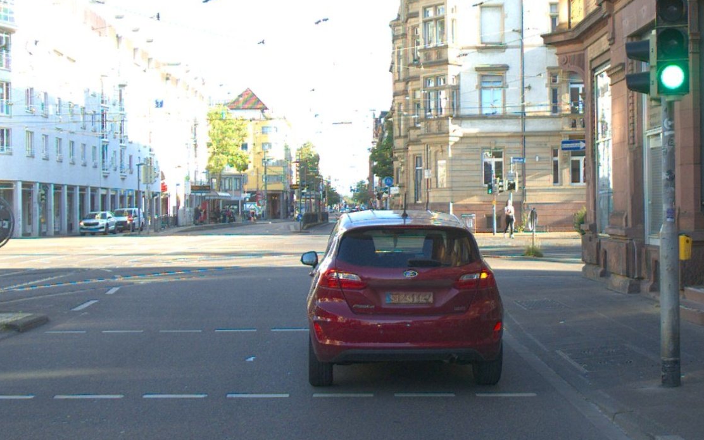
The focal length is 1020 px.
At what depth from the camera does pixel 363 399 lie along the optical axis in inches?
325

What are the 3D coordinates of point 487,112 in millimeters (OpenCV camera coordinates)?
(7880, -5984, 59090)

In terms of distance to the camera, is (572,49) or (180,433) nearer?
(180,433)

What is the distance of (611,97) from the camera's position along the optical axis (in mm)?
16884

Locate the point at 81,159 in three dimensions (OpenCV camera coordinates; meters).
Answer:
(-20.76, -4.44, 80.89)

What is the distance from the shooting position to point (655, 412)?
7.41 meters

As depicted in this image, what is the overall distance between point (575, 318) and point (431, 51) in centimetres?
4682

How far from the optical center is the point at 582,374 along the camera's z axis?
31.1 feet

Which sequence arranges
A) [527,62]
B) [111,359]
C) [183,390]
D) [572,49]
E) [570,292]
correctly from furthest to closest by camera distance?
[527,62], [572,49], [570,292], [111,359], [183,390]

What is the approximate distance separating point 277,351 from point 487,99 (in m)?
49.3

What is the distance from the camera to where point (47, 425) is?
293 inches

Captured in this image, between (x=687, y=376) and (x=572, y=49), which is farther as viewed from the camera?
(x=572, y=49)

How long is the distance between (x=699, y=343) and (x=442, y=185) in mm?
48955

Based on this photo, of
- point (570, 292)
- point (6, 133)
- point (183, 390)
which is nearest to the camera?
point (183, 390)

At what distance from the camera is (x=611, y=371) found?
31.0 ft

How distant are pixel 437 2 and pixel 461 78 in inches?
175

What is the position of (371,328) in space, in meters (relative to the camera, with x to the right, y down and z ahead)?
(0.16, 0.82, 8.10)

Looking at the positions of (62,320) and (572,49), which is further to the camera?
(572,49)

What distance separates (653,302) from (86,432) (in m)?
9.42

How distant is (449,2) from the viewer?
58076 mm

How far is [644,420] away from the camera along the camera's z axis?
281 inches

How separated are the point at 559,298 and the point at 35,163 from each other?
59140 mm

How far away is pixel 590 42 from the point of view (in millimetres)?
19892
